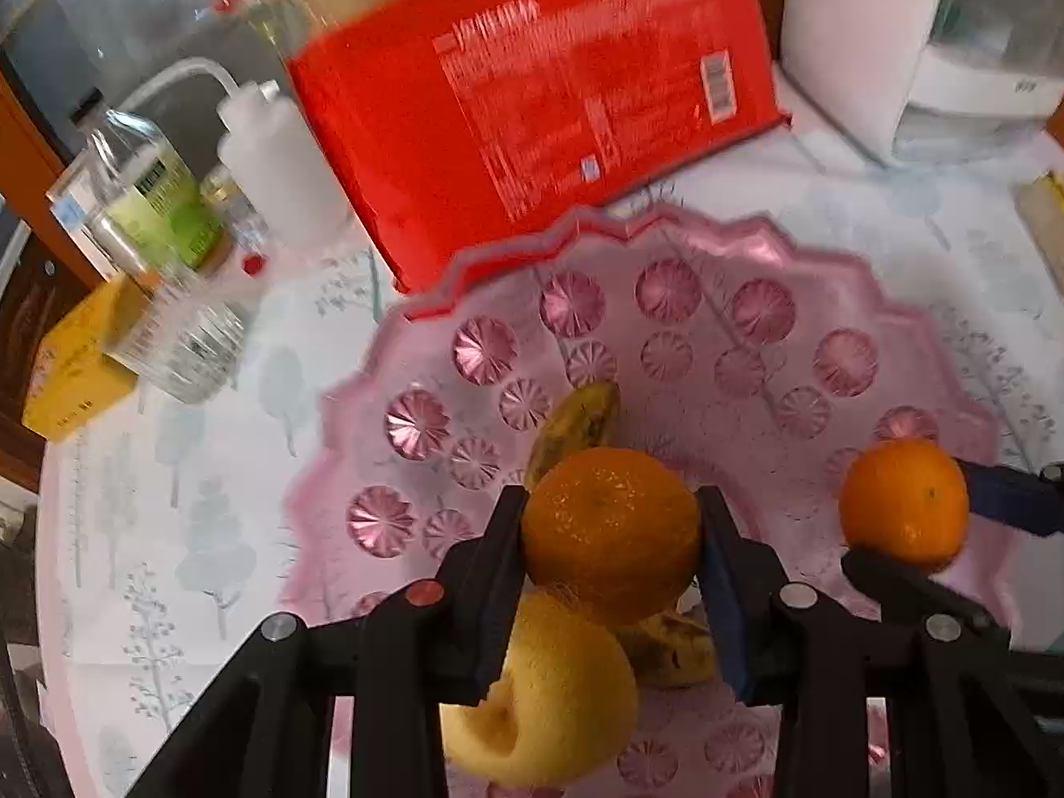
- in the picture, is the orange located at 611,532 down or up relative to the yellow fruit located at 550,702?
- up
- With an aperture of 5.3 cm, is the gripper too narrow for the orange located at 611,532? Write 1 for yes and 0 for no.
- 0
